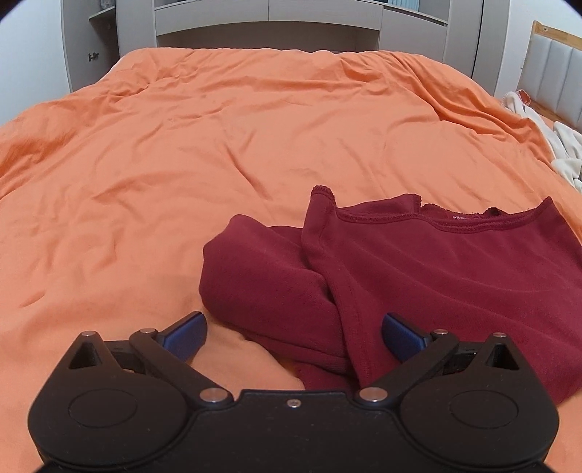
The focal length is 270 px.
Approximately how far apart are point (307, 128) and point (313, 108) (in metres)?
0.123

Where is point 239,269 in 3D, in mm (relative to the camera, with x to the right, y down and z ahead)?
(-31, 9, 151)

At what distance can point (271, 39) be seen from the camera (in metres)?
1.326

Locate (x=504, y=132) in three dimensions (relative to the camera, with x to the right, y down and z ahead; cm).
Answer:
(64.6, -36.8, 59.2)

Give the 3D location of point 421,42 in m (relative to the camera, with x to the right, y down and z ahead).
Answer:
(0.821, -1.359, 1.224)

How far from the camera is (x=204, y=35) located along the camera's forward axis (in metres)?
1.246

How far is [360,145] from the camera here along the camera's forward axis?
1.402 ft

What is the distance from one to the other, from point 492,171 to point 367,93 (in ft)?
1.367

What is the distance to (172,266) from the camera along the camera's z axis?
0.749 feet

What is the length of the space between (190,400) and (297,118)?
21.12 inches

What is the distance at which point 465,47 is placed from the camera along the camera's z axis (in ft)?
3.907

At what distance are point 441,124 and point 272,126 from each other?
0.464 m

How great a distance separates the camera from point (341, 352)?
126 mm

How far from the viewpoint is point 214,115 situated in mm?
520

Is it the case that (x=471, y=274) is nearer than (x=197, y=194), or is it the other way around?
(x=471, y=274)

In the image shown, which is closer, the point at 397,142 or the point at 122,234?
the point at 122,234

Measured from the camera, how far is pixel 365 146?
426 millimetres

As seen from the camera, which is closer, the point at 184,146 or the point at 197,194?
the point at 197,194

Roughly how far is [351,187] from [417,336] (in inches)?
10.64

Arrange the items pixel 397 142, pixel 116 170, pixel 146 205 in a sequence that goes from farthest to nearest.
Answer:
pixel 397 142
pixel 116 170
pixel 146 205

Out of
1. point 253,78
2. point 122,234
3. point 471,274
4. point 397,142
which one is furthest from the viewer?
point 253,78

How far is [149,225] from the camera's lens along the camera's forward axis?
0.276 metres

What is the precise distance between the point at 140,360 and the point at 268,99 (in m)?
0.639
